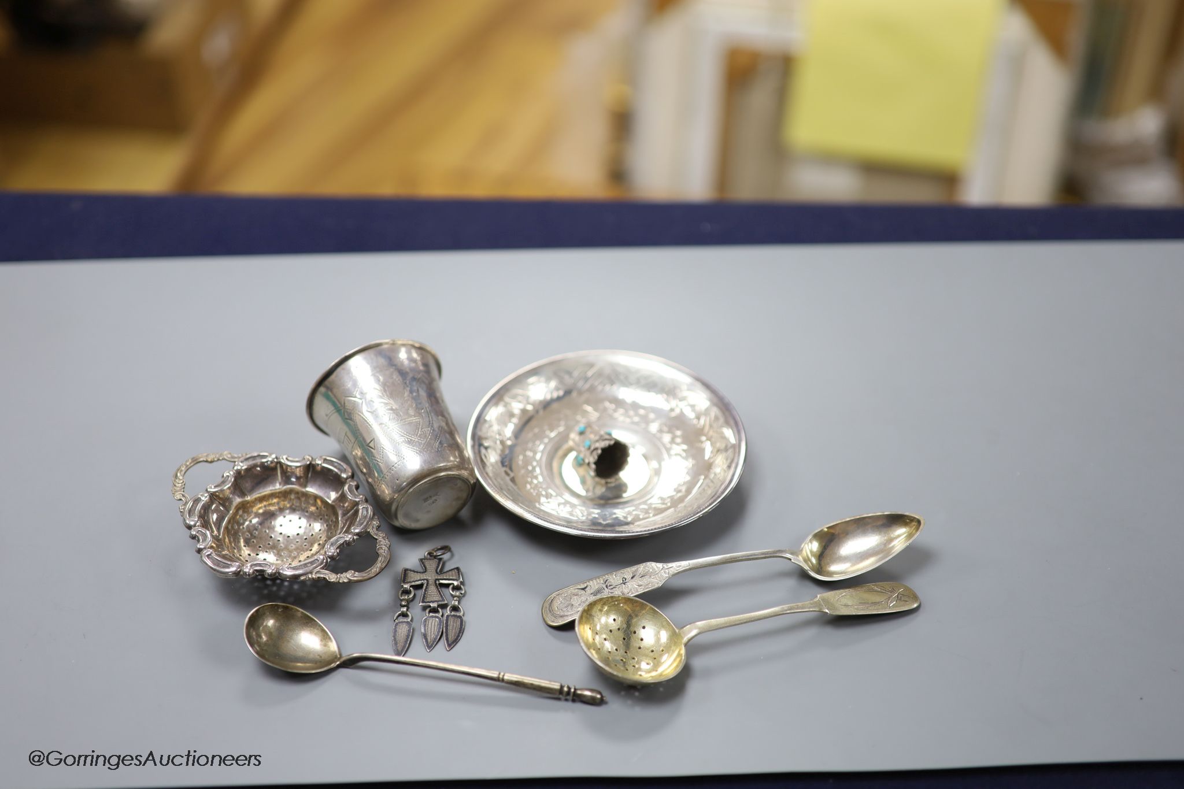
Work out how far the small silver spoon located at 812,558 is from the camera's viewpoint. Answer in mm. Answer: approx. 644 mm
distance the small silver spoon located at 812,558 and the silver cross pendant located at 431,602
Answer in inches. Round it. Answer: approx. 6 in
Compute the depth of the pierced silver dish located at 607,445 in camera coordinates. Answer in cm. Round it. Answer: approx. 66 cm
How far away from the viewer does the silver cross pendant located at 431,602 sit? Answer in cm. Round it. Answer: approx. 63 cm
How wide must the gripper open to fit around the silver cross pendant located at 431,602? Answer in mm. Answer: approx. 24 mm
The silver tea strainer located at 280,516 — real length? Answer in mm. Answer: approx. 81 mm
